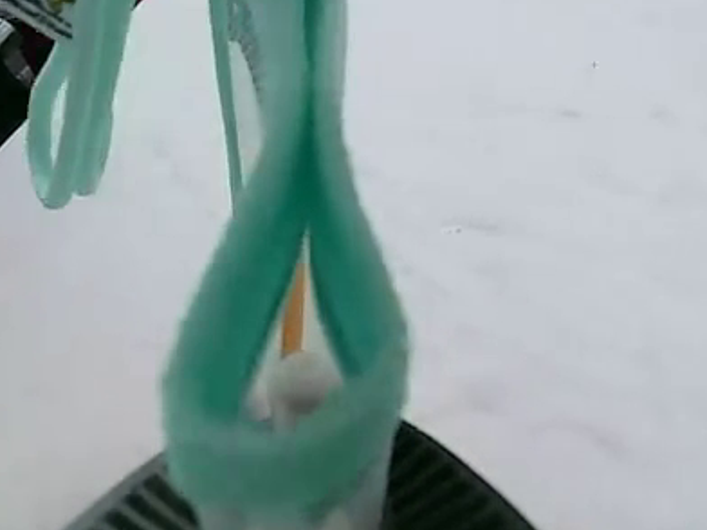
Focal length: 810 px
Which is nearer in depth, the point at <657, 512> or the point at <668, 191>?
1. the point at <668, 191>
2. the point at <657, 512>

2

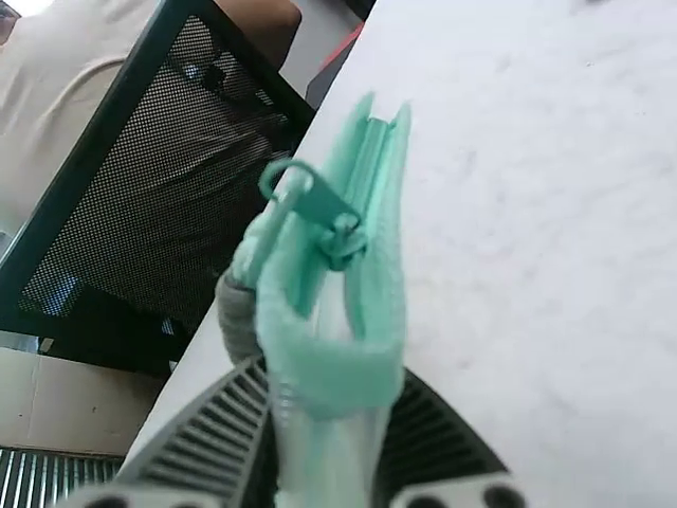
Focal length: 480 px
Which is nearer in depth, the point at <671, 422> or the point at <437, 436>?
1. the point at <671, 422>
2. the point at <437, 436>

2

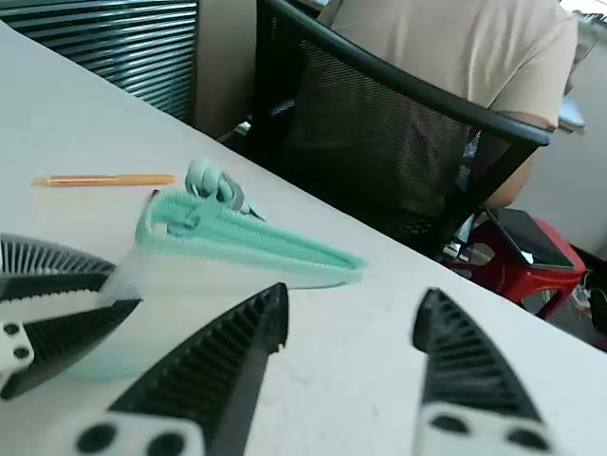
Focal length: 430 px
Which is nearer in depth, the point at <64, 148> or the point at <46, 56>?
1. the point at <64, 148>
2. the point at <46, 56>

1

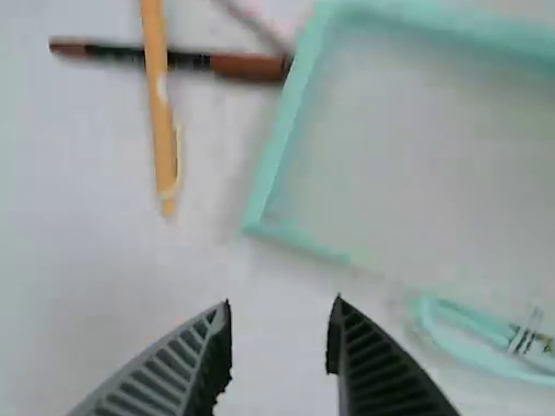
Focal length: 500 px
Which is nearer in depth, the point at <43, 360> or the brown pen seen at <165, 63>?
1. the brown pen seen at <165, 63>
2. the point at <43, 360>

1

